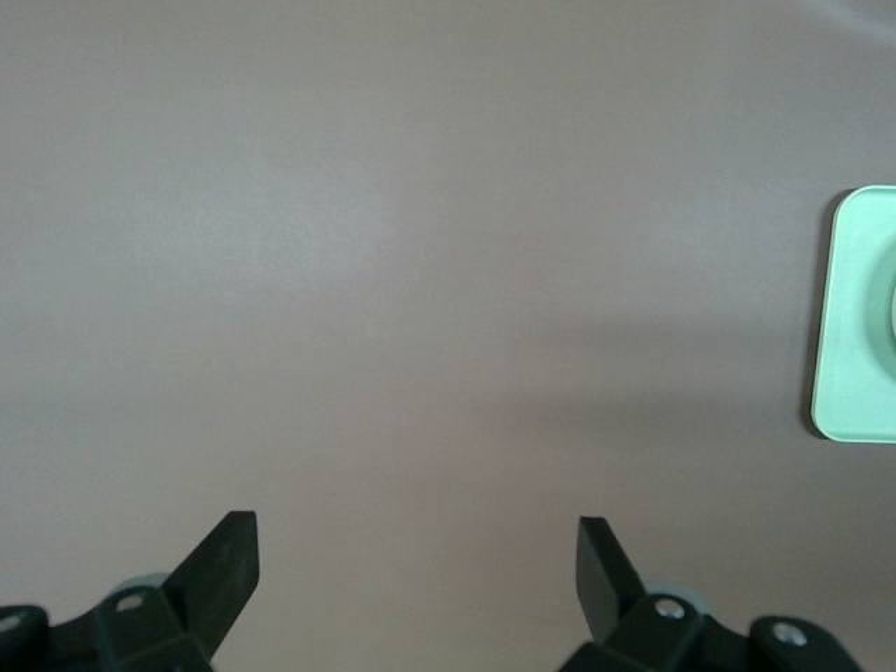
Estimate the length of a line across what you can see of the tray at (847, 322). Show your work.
Real size ≈ 26.4 cm
Edges: (853, 191), (853, 441)
Apparent size = 441 - 191 = 250 px
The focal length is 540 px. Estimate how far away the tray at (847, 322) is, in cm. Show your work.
Depth = focal length * real size / apparent size = 540 * 26.4 / 250 = 57.0 cm
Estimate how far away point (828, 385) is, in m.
0.573
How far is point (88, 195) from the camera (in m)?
0.551
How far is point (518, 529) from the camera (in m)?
0.592
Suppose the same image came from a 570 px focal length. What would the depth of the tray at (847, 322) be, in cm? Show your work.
Depth = focal length * real size / apparent size = 570 * 26.4 / 250 = 60.2 cm
